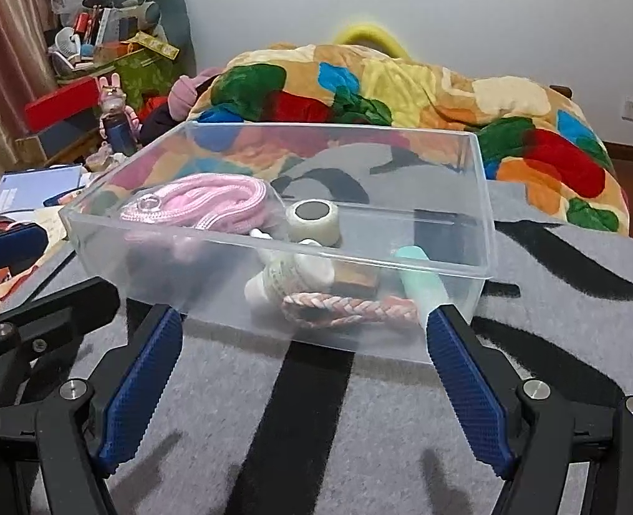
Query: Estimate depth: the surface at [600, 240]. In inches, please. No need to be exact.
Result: 10 in
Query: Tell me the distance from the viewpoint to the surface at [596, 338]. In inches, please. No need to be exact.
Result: 7 in
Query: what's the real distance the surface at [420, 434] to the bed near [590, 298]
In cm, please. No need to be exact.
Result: 15 cm
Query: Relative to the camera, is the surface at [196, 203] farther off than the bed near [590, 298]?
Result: yes
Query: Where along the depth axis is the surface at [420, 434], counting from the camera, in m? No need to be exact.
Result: 0.17 m
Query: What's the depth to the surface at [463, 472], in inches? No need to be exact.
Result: 6 in
